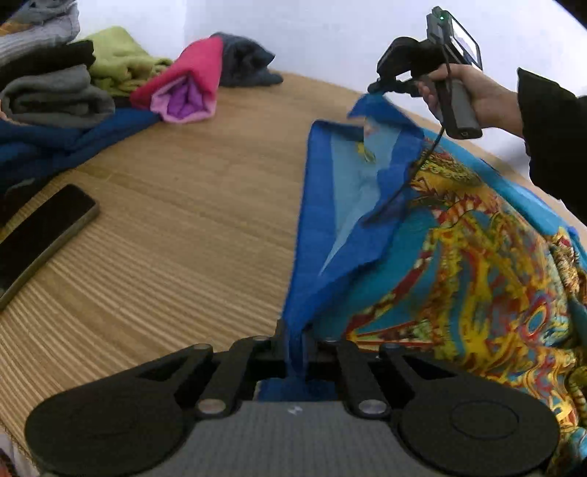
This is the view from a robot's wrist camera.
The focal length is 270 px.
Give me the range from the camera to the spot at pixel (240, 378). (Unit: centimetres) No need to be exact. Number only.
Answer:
7
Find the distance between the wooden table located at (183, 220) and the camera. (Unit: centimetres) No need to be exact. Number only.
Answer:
22
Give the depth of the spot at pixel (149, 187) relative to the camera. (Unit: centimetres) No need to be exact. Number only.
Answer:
24
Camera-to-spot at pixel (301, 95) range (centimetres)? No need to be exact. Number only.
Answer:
48
